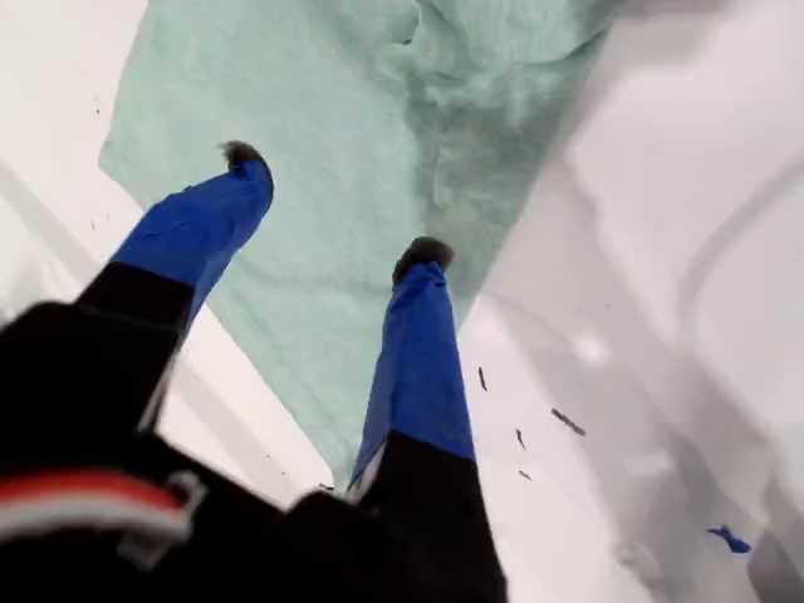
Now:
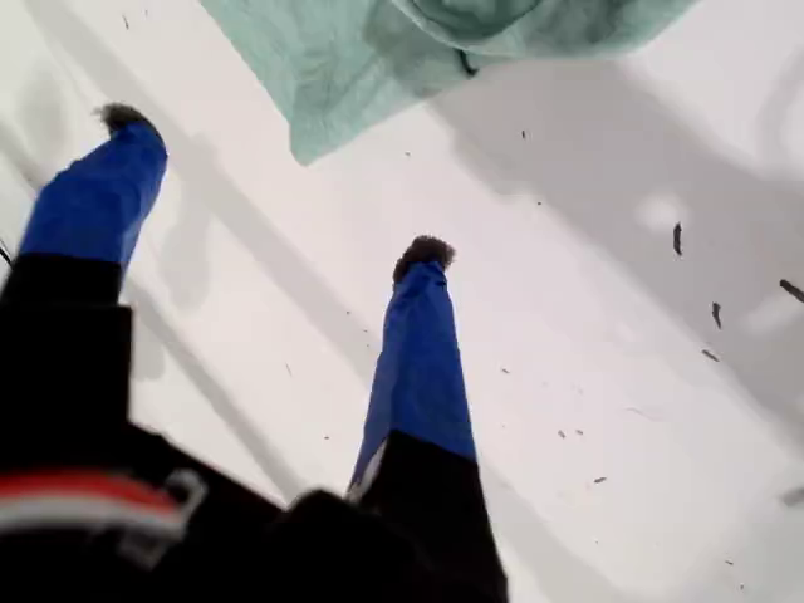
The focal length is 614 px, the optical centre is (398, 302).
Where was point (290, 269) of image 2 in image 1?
[216, 407]
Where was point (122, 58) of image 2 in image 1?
[89, 247]
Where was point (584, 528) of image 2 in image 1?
out of view
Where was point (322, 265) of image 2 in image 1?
[239, 402]
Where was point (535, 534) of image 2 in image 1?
out of view
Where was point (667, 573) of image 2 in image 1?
out of view
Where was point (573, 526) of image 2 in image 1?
out of view
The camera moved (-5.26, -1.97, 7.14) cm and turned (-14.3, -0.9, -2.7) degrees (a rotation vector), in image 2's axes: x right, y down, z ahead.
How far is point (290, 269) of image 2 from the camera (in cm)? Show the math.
Same point in image 1: (216, 407)
Lens distortion: small
Corrected for the turn = (216, 407) rotated by (14.3, 0.9, 2.7) degrees = (227, 244)
Parallax in x = 227 - 290 = -63 px
Pixels from centre = 227 - 398 = -171 px
Depth = (focal length · move right - pixels from centre · move ahead) / parallax = (614 · (-5.26) - (-171) · 7.14) / (-63) = (-3229.64 - (-1220.94)) / (-63) = -2008.7 / (-63) = 31.9 cm
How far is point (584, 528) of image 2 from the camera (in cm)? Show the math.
Same point in image 1: out of view, so can't triangulate
Depth ≈ 29.0 cm
